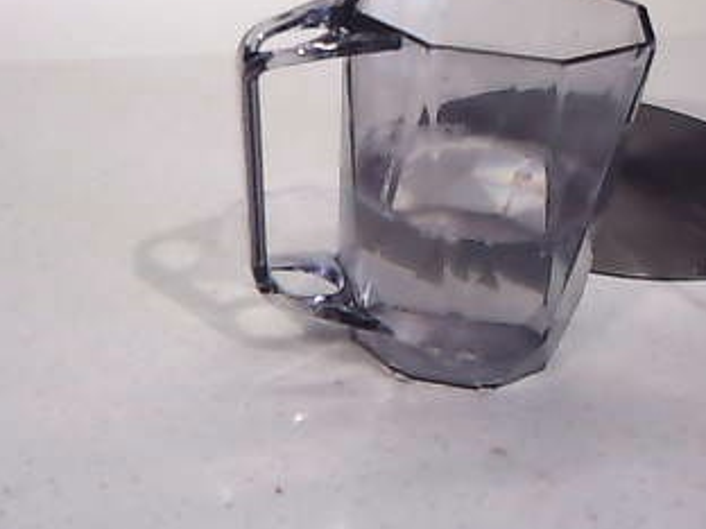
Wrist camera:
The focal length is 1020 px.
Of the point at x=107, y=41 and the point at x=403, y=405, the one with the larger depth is the point at x=107, y=41.
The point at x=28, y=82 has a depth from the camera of 46.4 centimeters.
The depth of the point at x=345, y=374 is 29.7 centimeters.
